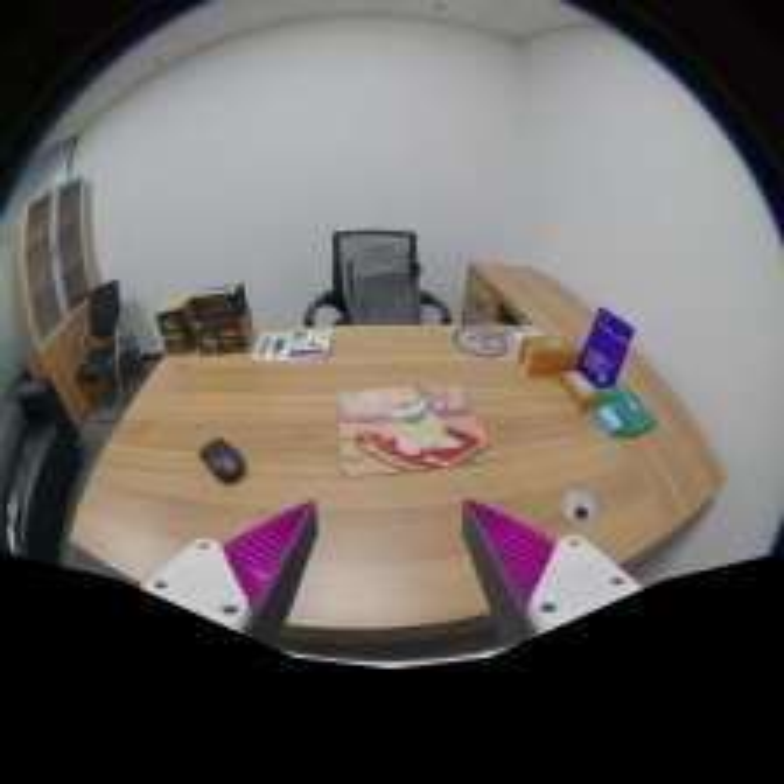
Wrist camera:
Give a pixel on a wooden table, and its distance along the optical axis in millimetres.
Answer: [334, 526], 397 mm
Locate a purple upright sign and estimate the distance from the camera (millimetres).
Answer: [610, 344], 621 mm
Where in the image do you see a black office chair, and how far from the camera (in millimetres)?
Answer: [376, 278], 1321 mm
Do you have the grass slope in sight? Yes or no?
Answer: no
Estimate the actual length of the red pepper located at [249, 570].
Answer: not found
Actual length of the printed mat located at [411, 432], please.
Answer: 266 mm
